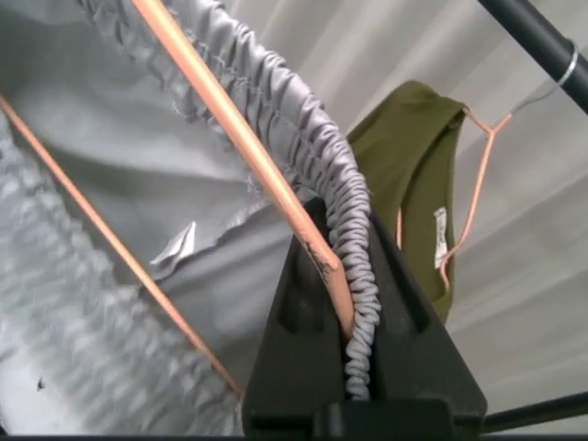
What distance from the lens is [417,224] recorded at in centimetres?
40.7

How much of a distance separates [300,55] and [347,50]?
17.0 cm

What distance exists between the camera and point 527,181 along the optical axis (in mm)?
916

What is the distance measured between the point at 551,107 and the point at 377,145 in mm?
549

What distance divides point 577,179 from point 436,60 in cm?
42.3

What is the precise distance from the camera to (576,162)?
83.8 centimetres

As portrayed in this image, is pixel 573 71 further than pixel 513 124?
No

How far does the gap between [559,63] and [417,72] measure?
26.00 inches

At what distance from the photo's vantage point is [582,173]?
2.723ft

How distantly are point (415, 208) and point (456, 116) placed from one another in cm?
11.4

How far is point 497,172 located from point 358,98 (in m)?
0.43

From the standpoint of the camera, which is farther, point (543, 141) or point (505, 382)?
point (505, 382)

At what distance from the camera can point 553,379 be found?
40.76 inches

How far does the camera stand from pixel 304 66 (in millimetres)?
1219

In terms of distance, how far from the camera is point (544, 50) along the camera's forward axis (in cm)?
38.1

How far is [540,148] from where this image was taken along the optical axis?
882 millimetres

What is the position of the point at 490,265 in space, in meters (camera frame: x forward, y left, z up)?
(1.037, -0.523, -0.118)

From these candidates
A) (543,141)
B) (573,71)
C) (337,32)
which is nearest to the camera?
(573,71)

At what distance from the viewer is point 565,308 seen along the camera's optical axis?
3.109ft

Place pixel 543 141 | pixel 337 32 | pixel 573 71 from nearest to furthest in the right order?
pixel 573 71 < pixel 543 141 < pixel 337 32

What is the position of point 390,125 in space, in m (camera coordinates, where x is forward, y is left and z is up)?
(0.539, -0.132, 0.131)

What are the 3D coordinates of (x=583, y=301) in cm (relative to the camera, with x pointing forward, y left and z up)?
(91.4, -69.0, -19.4)

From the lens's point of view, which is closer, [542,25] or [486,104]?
[542,25]
